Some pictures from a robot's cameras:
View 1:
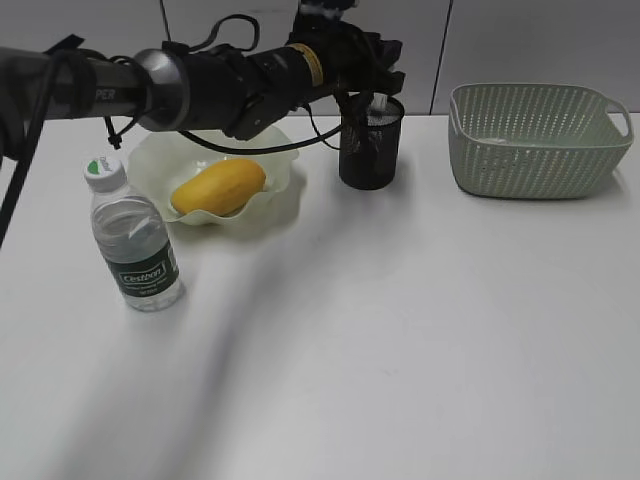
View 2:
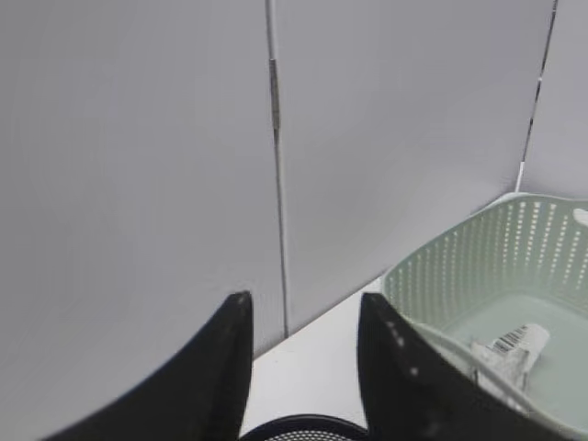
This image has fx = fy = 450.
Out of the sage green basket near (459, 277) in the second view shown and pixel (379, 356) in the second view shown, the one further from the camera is the sage green basket near (459, 277) in the second view shown.
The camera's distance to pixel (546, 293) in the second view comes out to 16 inches.
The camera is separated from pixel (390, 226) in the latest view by 17 inches.
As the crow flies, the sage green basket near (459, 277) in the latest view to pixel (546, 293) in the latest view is 4 inches.
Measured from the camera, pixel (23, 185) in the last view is 8 inches away.
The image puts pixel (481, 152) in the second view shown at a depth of 20 inches.
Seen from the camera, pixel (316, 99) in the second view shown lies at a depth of 13 inches.
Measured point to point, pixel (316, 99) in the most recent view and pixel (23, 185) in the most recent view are 7 inches apart.
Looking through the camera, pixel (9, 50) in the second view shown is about 8 inches away.
